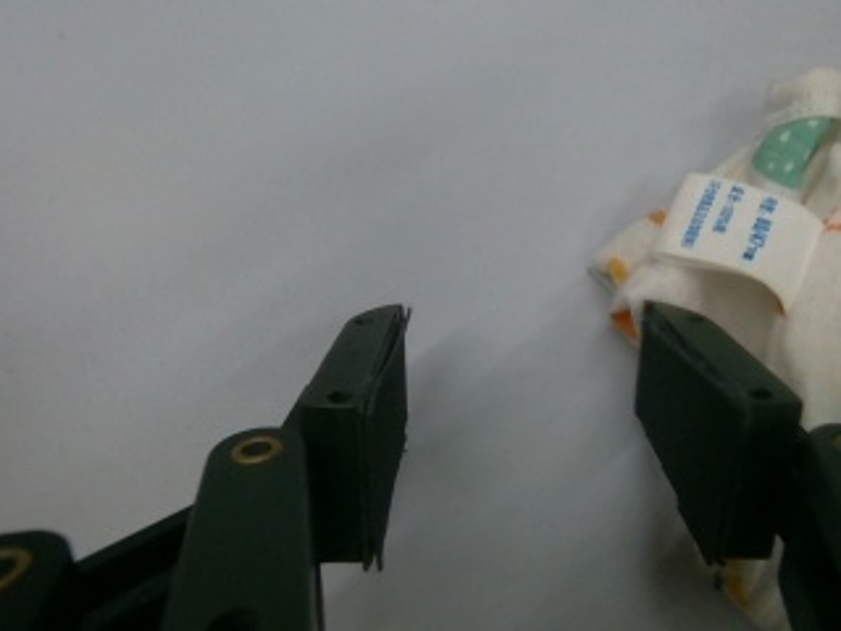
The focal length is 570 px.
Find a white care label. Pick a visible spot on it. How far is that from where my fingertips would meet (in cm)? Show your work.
Where the fingertips would meet: at (514, 353), depth ~ 11.4 cm
White care label: at (739, 230), depth ~ 10.8 cm
Forward = object depth - fingertip depth = 10.8 - 11.4 = -0.6 cm
Right of the fingertips ~ 4.3 cm
Down from the fingertips ~ -2.4 cm
Distance = sqrt(forward**2 + right**2 + down**2) = sqrt((-0.6)**2 + 4.3**2 + (-2.4)**2) = 5.0 cm
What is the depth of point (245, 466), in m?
0.06
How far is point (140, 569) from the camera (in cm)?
6.3
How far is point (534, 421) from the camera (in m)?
0.11
